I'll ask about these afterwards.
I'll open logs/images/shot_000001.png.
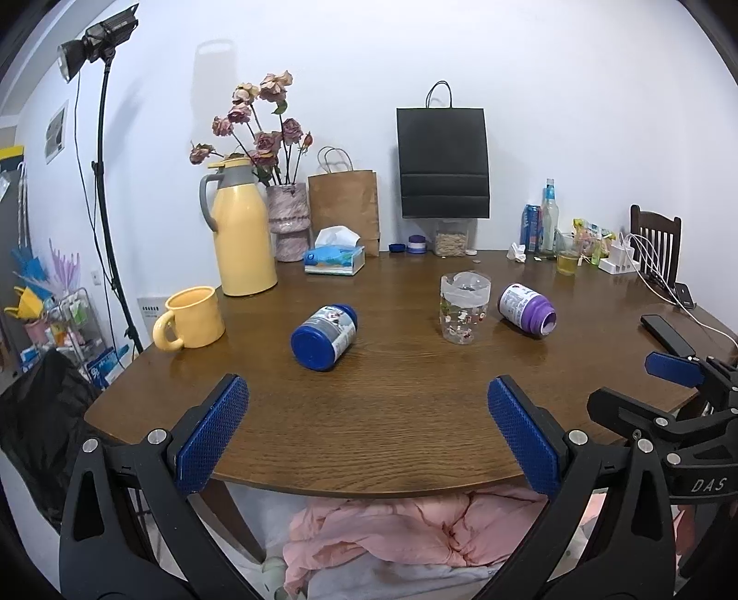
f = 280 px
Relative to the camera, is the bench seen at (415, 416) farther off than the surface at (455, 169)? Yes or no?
No
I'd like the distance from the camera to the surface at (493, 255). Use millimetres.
Around 843 millimeters.
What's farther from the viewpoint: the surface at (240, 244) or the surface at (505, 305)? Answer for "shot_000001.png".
The surface at (240, 244).
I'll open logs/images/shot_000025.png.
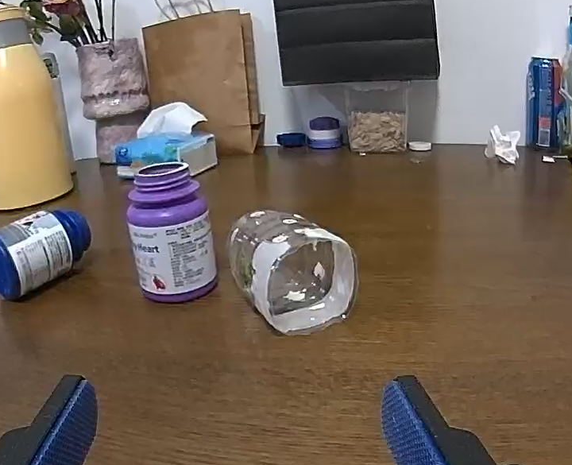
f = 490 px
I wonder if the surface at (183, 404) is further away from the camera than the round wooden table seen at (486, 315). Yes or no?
No
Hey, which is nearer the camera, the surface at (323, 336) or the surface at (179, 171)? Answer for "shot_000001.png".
The surface at (323, 336).
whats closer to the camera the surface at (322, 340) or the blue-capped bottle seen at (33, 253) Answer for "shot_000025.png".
Looks like the surface at (322, 340).
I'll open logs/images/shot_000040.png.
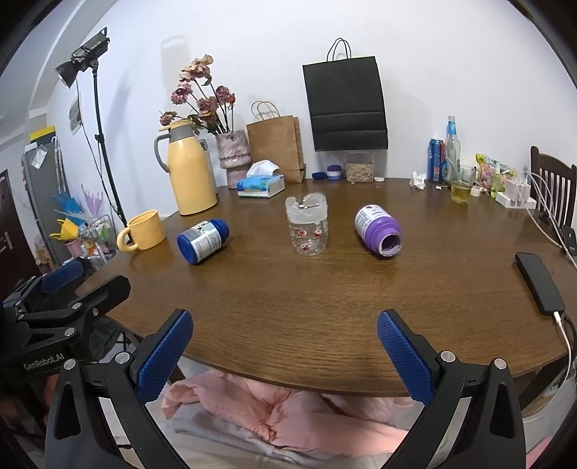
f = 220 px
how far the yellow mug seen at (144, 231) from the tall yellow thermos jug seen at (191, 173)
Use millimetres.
Around 248 millimeters, point to point.
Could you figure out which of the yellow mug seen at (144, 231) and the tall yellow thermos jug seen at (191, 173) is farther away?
the tall yellow thermos jug
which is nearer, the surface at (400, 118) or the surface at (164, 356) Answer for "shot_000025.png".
The surface at (164, 356).
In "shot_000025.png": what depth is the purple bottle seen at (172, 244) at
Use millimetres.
The purple bottle seen at (172, 244) sits about 352 millimeters away.
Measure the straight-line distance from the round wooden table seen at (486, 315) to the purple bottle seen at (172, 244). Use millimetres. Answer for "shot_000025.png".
Roughly 232 millimeters.
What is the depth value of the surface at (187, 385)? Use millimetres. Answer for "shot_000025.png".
Approximately 276 millimeters.
